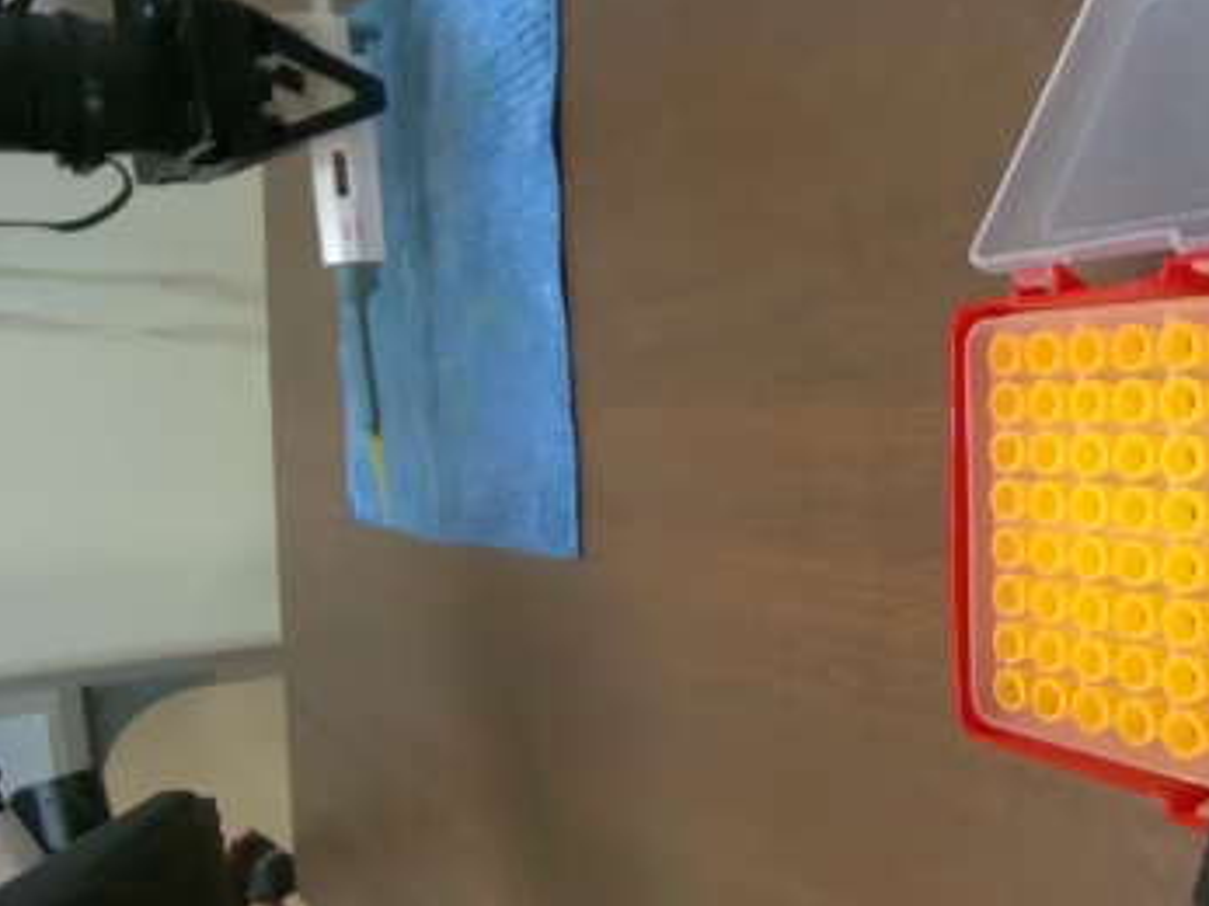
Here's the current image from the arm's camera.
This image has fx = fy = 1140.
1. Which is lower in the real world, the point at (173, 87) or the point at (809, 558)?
The point at (809, 558)
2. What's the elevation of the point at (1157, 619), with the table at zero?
5.8 cm
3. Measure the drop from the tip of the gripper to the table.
16.8 cm
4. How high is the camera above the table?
22.3 cm
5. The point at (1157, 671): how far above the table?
5.8 cm
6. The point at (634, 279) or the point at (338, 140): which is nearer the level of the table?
The point at (634, 279)
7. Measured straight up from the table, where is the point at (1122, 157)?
2.1 cm
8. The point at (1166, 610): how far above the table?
5.7 cm
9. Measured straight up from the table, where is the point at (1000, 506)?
5.9 cm
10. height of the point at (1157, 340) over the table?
5.7 cm
